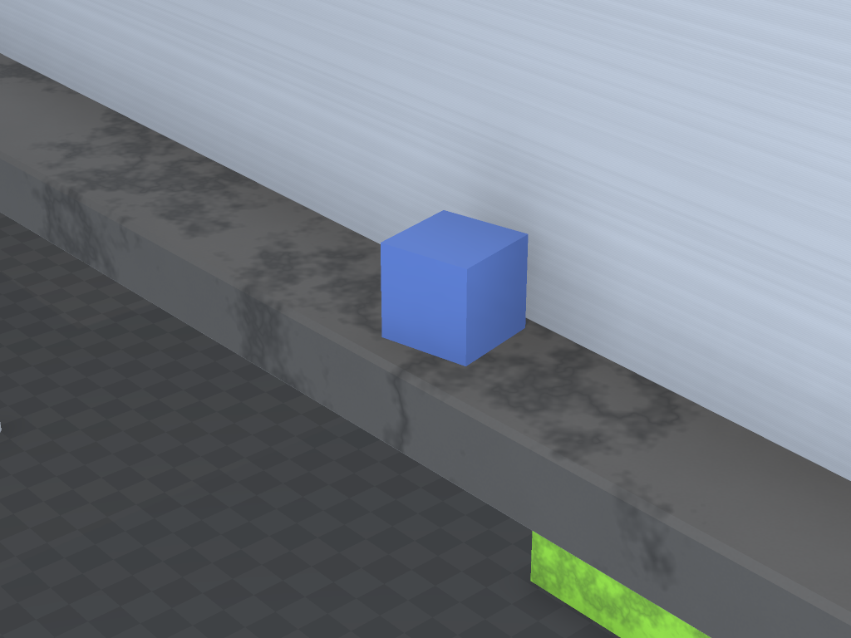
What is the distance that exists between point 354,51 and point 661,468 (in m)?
0.195

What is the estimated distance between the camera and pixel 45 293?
7.443ft

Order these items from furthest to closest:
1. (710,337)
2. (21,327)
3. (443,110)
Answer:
1. (21,327)
2. (443,110)
3. (710,337)

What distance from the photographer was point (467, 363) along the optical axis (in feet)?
1.531

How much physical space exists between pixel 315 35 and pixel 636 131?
15.5cm

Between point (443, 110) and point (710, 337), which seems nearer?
point (710, 337)

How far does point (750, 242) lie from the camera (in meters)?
0.412

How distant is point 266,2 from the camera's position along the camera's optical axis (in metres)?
0.562

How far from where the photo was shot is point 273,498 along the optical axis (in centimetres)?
177.5

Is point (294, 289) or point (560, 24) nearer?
point (560, 24)

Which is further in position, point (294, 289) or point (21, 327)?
point (21, 327)

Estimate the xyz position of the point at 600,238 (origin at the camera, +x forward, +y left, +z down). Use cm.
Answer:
(45.8, -5.2, -2.4)

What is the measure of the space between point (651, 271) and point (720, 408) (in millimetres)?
44

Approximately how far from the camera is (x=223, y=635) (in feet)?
5.089

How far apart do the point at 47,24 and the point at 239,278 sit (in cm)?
24.9

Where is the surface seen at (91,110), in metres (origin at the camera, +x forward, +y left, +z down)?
(0.683, 0.149, -0.093)

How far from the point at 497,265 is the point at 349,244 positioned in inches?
3.84

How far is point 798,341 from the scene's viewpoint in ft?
1.341

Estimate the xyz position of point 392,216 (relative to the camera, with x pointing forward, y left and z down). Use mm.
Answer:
(538, 12, -36)

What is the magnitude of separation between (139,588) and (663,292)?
1.269m

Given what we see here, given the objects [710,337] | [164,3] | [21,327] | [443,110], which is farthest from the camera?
[21,327]

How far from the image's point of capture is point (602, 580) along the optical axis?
1541 millimetres

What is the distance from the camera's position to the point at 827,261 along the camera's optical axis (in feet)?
1.291
